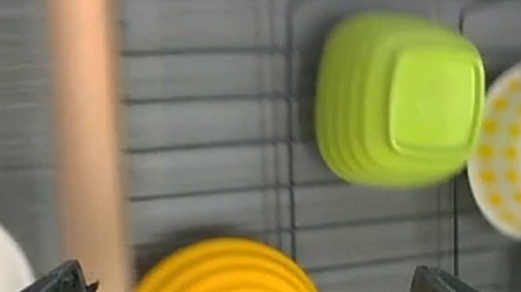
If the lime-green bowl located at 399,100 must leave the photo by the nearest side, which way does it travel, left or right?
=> right
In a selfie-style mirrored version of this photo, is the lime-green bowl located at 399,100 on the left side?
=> yes
